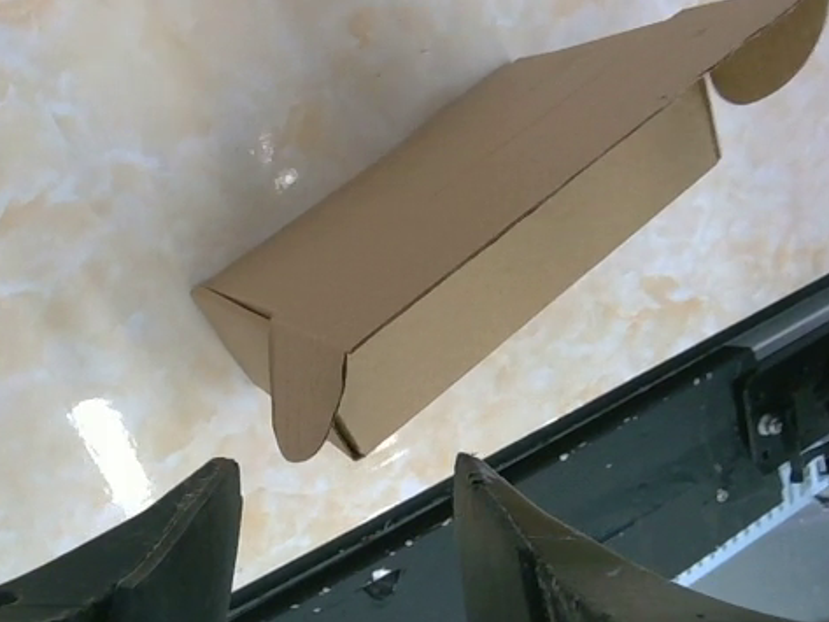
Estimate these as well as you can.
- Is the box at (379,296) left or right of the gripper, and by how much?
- 0.3 inches right
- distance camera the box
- about 6.7 inches
